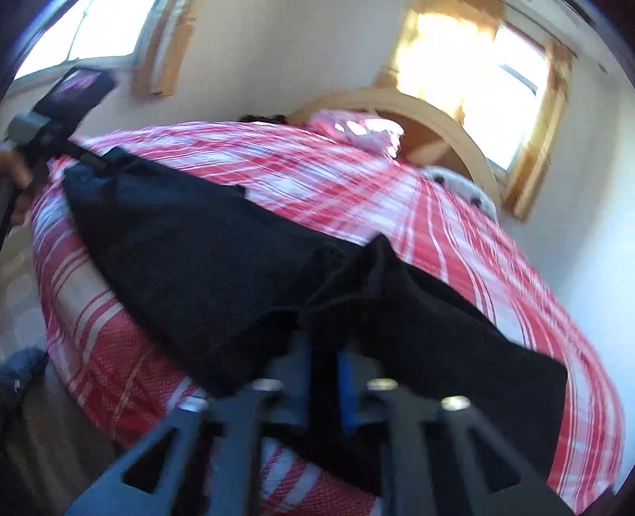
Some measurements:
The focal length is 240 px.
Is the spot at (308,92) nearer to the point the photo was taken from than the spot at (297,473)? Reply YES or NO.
NO
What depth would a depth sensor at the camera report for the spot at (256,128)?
905 mm
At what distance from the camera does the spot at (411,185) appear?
828 mm
